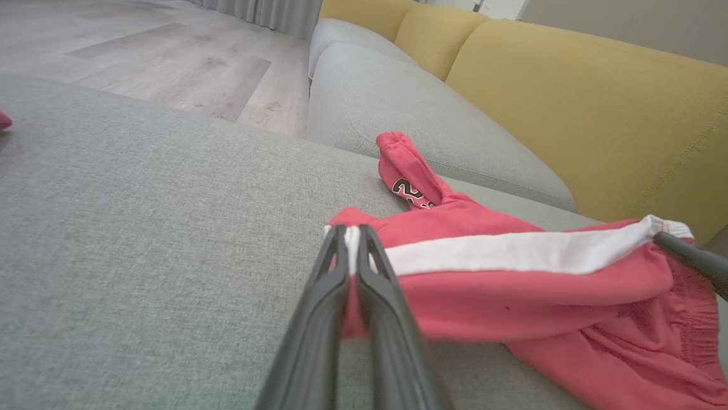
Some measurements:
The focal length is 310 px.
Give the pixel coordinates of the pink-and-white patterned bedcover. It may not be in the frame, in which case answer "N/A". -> N/A
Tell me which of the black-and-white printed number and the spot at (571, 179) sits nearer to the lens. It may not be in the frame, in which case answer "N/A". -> black-and-white printed number
